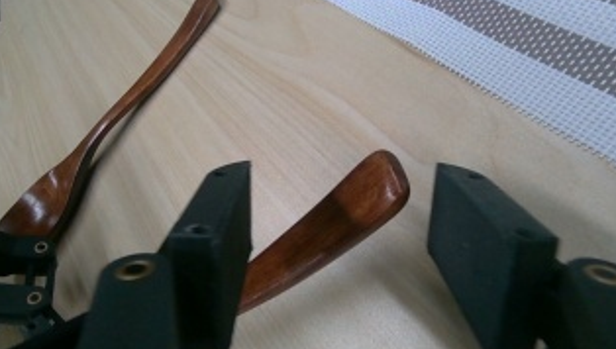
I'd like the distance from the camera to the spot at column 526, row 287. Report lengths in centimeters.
About 6.9 centimeters from the camera.
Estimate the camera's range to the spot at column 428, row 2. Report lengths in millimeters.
Roughly 148 millimeters.
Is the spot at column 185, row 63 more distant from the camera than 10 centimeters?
yes
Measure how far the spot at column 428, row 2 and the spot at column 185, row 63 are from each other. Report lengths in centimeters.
Around 12.4 centimeters.
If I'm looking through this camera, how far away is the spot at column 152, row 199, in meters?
It's roughly 0.197 meters from the lens.
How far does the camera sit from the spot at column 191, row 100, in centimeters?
Close to 20.3 centimeters.
